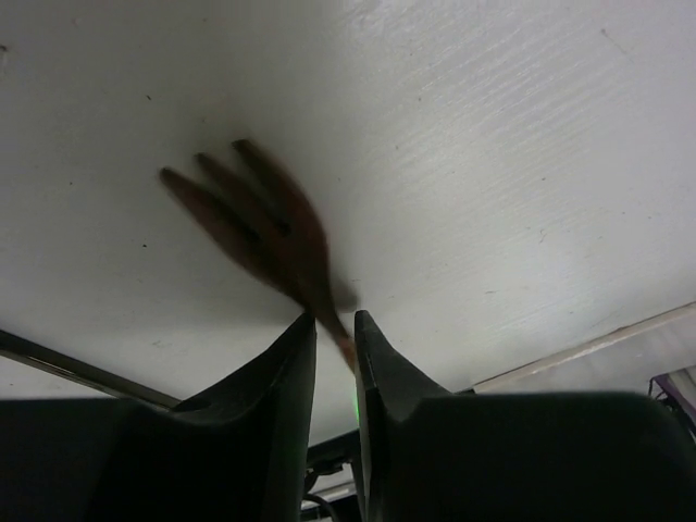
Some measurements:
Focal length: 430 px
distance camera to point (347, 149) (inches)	3.5
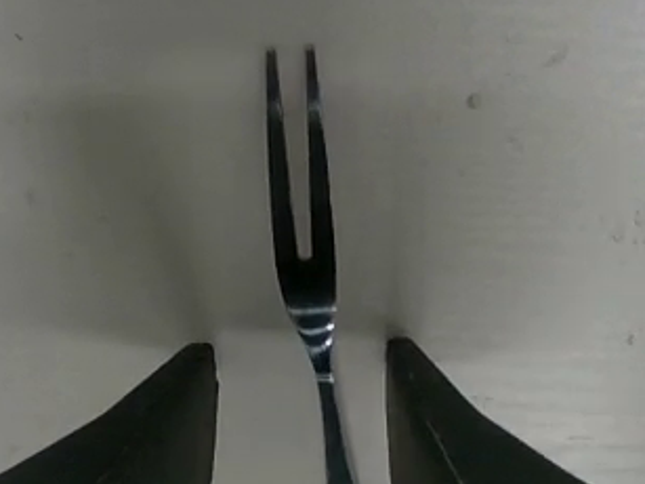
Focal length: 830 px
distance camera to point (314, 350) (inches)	5.6
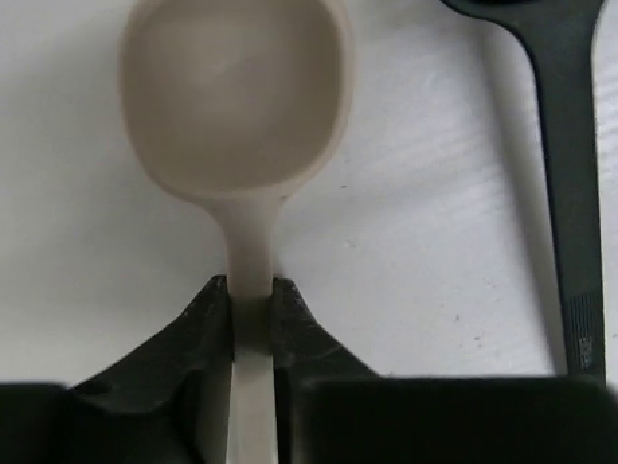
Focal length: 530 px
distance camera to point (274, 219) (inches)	5.2
